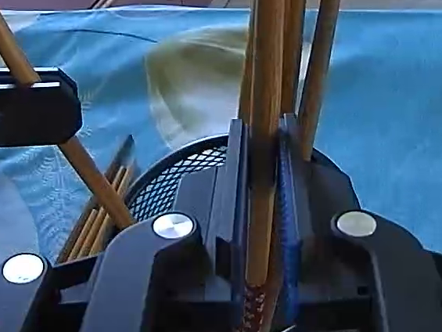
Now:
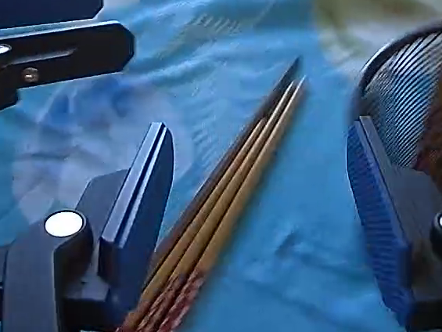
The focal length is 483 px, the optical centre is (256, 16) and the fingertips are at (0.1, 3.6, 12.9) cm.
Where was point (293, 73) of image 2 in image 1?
[125, 152]
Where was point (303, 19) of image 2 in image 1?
[137, 90]
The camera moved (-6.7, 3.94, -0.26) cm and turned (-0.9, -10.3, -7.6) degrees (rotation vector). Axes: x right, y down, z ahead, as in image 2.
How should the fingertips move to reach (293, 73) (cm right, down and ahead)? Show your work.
In image 1: (125, 152)
Lens distortion: too large to triangulate
Depth ~ 32.4 cm
Right of the camera = (x - centre x) * depth / focal length = (293 - 256) * 32.4 / 483 = 2.5 cm
Down from the camera = (y - centre y) * depth / focal length = (73 - 16) * 32.4 / 483 = 3.8 cm
Offset = (right, down, depth) - fingertips = (2.5, 3.8, 32.4) - (0.1, 3.6, 12.9) = (2.4, 0.2, 19.5) cm
Would the fingertips close on that exact spot? no
